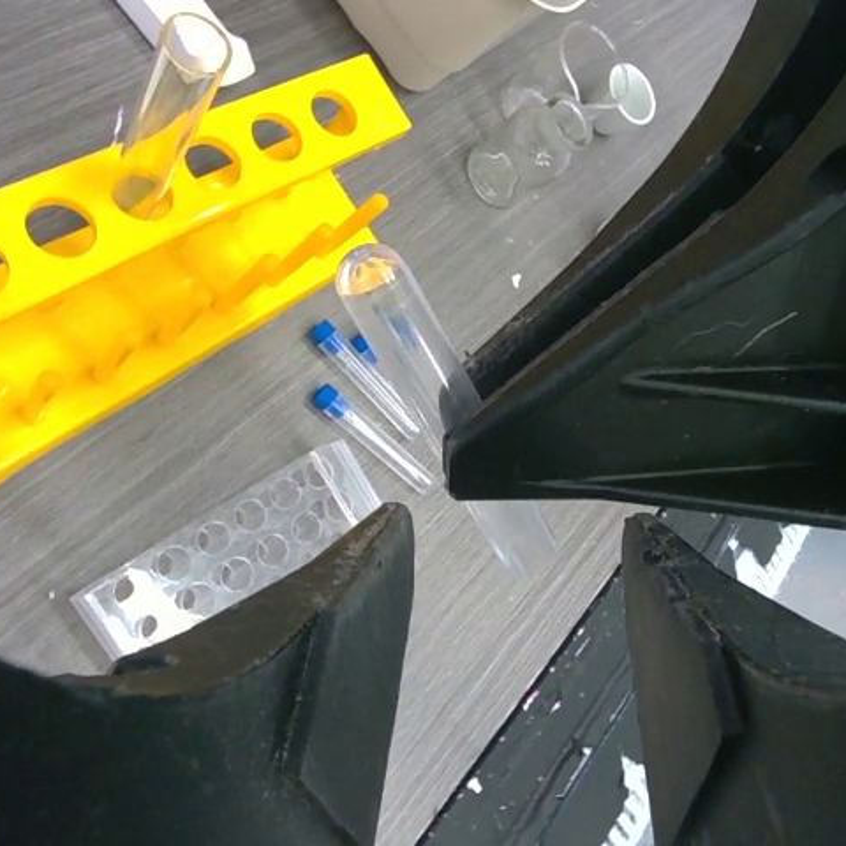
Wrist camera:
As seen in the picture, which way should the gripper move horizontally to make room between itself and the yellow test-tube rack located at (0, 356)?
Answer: Right.
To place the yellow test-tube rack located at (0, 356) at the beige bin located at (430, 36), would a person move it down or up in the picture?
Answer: Up.
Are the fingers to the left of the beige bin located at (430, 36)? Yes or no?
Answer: No.
